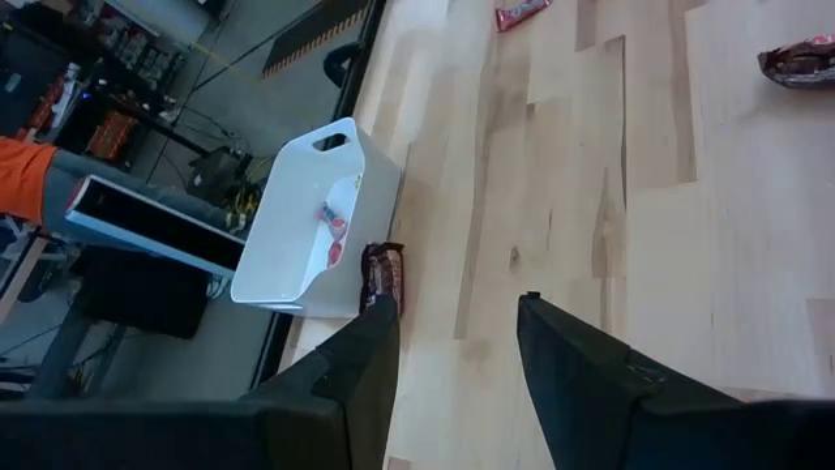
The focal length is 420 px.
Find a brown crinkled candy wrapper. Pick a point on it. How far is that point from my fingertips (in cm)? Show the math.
Where the fingertips would meet: at (460, 313), depth ≈ 11.0 cm
Brown crinkled candy wrapper: at (799, 65), depth ≈ 24.3 cm
Forward = object depth - fingertip depth = 24.3 - 11.0 = 13.3 cm
Right of the fingertips ≈ 20.9 cm
Down from the fingertips ≈ -11.9 cm
Distance = √(forward² + right² + down²) = √(13.3² + 20.9² + (-11.9)²) = 27.5 cm
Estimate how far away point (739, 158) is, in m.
0.263
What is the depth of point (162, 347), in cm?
272.9
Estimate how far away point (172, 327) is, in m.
2.442
